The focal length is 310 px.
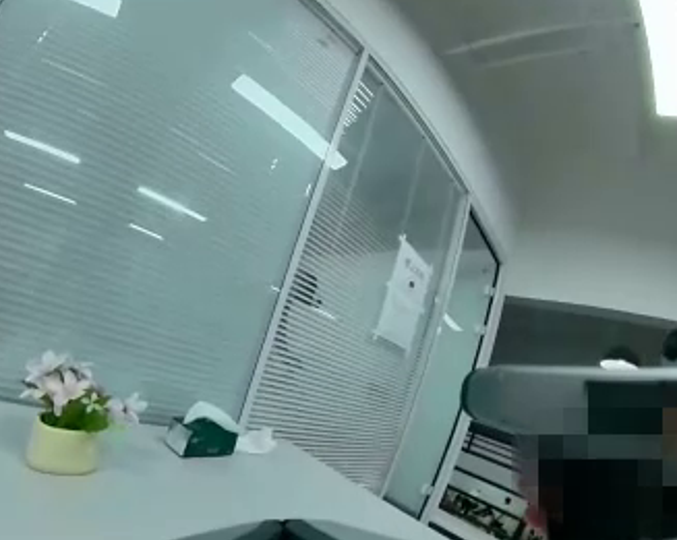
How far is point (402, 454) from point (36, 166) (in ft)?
6.437

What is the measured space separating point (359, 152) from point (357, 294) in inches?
21.58

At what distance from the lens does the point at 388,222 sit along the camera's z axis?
1.365m

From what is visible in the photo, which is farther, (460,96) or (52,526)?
(460,96)

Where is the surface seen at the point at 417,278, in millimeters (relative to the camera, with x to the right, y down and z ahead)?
(375, 33, 1529)

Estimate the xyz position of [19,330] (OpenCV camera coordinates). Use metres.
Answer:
(-0.663, 0.083, 0.443)

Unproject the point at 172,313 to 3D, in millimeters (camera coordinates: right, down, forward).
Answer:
(-413, 95, 709)

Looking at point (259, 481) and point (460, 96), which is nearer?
point (259, 481)

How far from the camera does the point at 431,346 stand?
1647mm

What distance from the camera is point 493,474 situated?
215.1 cm

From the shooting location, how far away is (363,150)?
1.258m

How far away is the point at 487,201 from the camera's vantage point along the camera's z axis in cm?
215.9

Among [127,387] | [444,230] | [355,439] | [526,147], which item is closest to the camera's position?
[127,387]

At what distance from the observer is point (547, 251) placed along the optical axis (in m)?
2.441

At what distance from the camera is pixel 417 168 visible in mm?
1548

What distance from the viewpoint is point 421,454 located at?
1.763 metres

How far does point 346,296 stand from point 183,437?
2.543 feet

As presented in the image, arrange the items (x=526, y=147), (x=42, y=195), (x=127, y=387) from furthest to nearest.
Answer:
(x=526, y=147) → (x=127, y=387) → (x=42, y=195)

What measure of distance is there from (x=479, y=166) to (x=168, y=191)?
1957 millimetres

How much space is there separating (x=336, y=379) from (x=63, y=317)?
929 mm

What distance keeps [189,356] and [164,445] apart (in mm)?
255

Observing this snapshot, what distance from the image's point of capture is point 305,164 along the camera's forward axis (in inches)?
40.98

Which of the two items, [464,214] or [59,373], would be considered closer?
[59,373]
